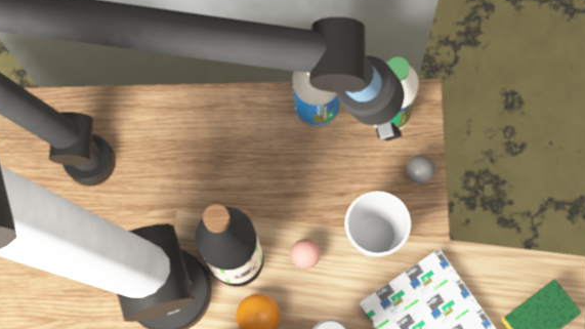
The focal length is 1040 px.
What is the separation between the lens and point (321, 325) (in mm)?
1335

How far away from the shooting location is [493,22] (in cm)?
224.8

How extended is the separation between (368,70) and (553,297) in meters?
0.541

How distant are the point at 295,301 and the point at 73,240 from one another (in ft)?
1.861

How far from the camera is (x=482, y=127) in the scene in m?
2.188

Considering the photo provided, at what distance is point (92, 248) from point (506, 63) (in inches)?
55.34

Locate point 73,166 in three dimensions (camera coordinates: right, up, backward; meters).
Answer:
(-0.314, -0.003, -1.504)

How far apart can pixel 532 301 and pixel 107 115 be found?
2.218ft

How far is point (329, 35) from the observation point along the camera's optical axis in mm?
1022

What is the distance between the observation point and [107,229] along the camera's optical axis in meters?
1.058

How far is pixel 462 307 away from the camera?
1450 millimetres

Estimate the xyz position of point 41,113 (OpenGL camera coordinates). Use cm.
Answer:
(-30.9, 6.3, -129.4)

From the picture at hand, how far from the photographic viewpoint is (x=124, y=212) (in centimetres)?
152.0

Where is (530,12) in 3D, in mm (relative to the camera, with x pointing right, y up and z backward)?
(518, 331, -2251)

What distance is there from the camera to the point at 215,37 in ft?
3.280

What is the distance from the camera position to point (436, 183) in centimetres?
151.6

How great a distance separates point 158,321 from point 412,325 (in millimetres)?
353
